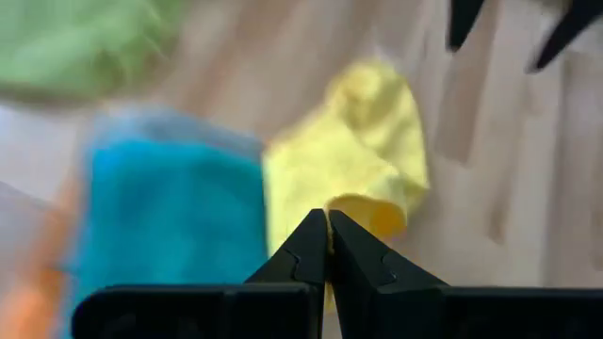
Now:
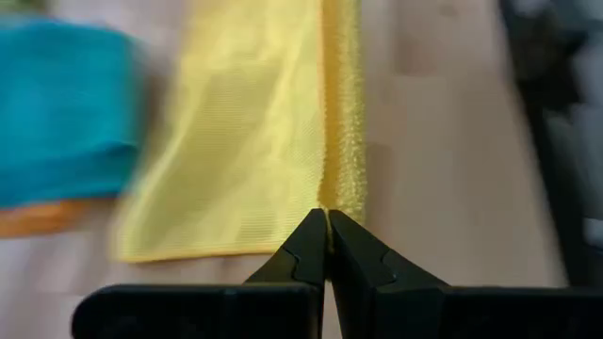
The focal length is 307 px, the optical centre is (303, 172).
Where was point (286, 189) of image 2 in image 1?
out of view
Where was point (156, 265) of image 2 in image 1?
out of view
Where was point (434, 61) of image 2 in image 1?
hidden
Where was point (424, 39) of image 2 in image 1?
[578, 279]
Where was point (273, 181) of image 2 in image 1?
out of view
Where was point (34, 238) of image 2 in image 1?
out of view
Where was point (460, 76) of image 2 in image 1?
out of view
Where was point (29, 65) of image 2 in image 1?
[191, 209]
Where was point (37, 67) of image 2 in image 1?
[199, 214]
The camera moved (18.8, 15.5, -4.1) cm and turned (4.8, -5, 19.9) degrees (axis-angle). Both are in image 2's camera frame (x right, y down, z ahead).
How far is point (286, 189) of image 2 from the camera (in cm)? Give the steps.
Same point in image 1: out of view, so can't triangulate
Estimated depth ≈ 23.6 cm
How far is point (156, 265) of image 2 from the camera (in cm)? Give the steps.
Same point in image 1: out of view, so can't triangulate
Estimated depth ≈ 23.6 cm
